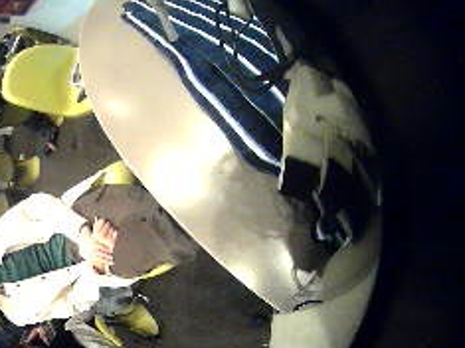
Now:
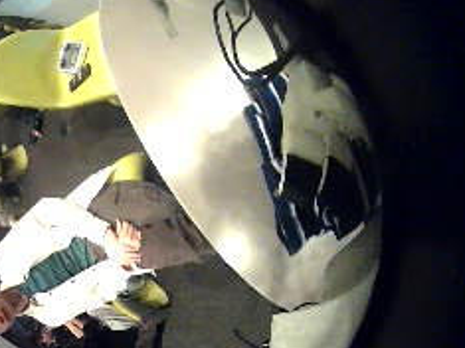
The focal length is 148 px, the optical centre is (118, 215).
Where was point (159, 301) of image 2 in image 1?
[147, 330]
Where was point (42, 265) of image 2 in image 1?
[17, 254]
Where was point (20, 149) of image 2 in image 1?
[35, 160]
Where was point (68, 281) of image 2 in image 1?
[38, 277]
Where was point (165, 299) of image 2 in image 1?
[154, 329]
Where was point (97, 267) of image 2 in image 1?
[72, 269]
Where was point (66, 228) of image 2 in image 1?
[48, 223]
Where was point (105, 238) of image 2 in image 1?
[81, 235]
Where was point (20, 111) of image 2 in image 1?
[39, 123]
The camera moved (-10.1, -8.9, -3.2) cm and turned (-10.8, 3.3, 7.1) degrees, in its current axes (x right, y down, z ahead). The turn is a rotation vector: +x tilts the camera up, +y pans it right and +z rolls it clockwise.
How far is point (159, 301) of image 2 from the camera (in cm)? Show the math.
Match in image 1: (147, 330)
Lens distortion: too large to triangulate
Estimated depth ~ 138.0 cm
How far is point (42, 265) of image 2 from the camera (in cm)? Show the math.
Match in image 1: (17, 254)
Lens distortion: too large to triangulate
Estimated depth ~ 52.7 cm
